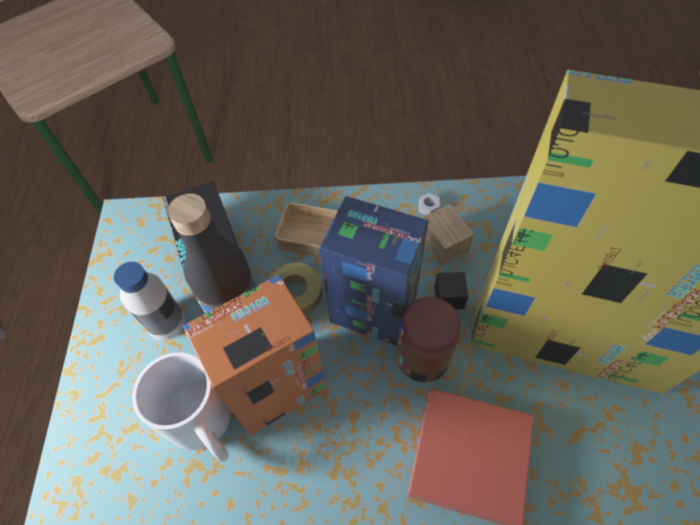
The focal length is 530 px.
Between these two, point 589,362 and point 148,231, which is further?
point 148,231

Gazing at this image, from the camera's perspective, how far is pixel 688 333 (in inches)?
18.08

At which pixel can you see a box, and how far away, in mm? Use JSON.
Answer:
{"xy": [259, 354], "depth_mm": 437}

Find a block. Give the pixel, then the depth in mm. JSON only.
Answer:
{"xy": [447, 234], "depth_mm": 636}

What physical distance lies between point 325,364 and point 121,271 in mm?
237

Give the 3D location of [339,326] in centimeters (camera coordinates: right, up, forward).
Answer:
(-1.3, -7.6, 62.2)

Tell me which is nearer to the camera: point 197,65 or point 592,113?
point 592,113

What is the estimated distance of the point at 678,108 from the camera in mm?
318

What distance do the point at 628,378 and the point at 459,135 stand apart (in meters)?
1.387

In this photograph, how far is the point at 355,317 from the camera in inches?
23.01

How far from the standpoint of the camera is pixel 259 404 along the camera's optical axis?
505mm

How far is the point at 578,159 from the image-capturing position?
0.330m

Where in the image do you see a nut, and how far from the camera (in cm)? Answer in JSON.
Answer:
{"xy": [431, 200], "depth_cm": 70.5}

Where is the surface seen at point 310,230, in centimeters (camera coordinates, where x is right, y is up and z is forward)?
(-5.2, 4.2, 69.1)

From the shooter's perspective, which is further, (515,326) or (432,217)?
(432,217)

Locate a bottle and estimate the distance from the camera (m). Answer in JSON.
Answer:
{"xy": [209, 255], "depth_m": 0.464}

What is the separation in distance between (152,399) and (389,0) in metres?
2.146

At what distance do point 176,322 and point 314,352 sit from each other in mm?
207

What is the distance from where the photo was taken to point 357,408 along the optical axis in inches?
22.54

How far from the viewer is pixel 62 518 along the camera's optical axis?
1.725 feet

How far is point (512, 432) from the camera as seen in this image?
529 millimetres
